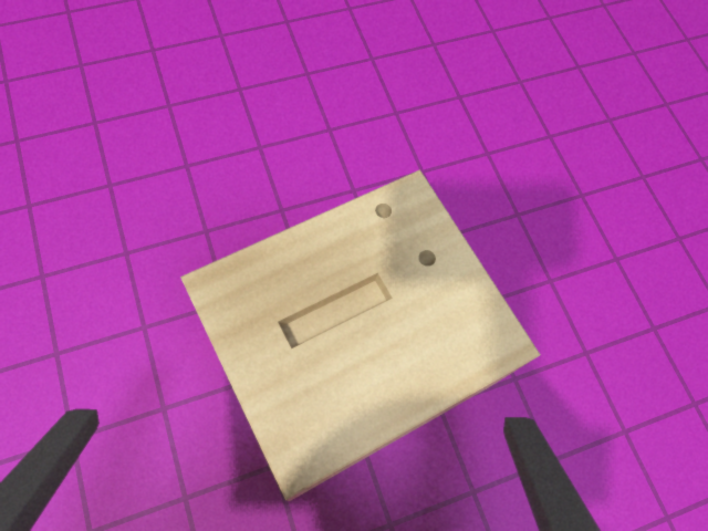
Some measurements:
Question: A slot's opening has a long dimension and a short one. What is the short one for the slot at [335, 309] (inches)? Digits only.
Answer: 0.3

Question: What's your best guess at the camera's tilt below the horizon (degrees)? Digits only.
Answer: 68

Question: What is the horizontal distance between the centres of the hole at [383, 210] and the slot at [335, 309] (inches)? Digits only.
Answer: 1.4

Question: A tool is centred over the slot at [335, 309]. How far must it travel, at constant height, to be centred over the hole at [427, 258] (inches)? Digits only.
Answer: 1.2

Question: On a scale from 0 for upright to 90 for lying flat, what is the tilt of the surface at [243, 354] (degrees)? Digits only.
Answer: 90

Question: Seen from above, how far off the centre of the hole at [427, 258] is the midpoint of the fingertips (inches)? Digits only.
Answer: 2.4

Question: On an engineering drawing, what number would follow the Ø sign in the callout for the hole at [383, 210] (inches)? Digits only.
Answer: 0.2

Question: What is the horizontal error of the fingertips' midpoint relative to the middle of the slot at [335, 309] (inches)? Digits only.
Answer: 1.4

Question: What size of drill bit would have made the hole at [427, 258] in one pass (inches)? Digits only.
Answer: 0.2

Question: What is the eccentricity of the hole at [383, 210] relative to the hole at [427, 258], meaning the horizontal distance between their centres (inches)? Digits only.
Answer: 0.8

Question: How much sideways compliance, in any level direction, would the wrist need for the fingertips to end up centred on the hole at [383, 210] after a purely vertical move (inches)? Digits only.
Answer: 2.7

